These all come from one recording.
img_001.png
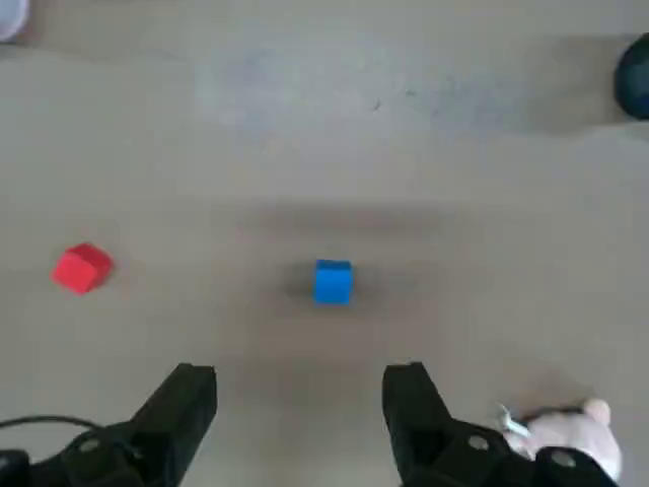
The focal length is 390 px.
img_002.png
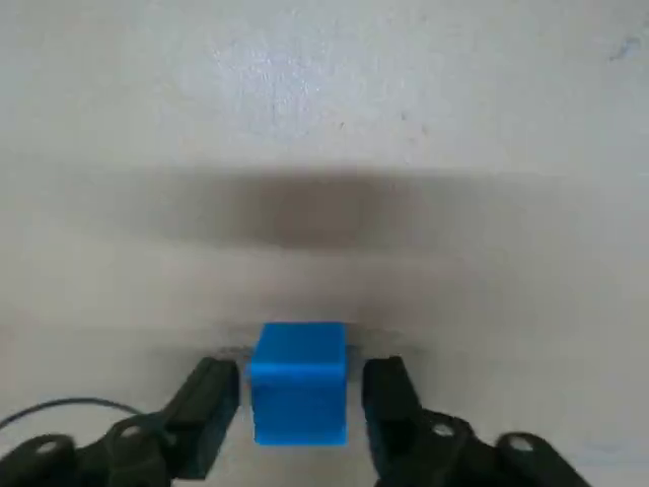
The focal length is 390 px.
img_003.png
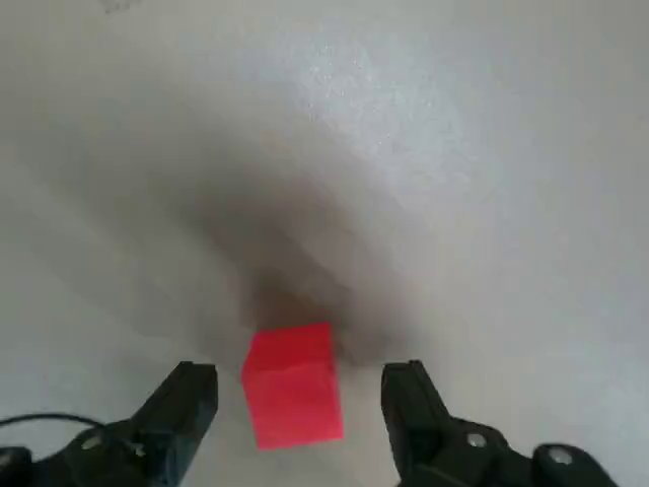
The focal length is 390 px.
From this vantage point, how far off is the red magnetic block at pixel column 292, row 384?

14.5 cm

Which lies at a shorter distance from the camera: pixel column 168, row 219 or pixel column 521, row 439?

pixel column 168, row 219

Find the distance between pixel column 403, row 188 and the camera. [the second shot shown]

15.4 cm

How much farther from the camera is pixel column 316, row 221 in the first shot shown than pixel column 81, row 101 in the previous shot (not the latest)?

26.1 cm

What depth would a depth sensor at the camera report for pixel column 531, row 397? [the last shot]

19.0 cm

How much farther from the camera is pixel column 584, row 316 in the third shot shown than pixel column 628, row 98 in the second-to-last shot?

3.5 cm

